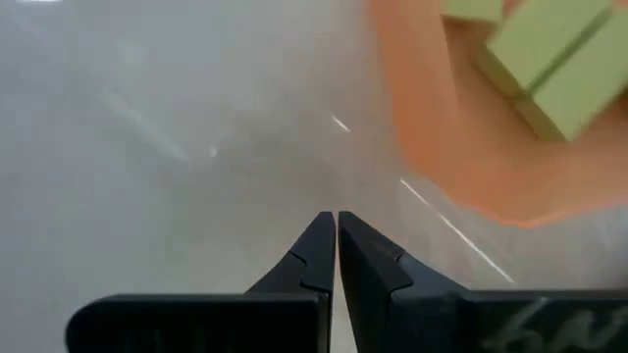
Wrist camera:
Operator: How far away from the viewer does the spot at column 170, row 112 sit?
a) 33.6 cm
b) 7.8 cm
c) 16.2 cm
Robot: c
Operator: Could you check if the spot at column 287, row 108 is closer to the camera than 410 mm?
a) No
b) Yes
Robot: b
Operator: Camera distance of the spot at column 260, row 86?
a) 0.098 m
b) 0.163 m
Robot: b
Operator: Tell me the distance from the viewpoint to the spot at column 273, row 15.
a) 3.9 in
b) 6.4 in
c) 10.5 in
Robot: b
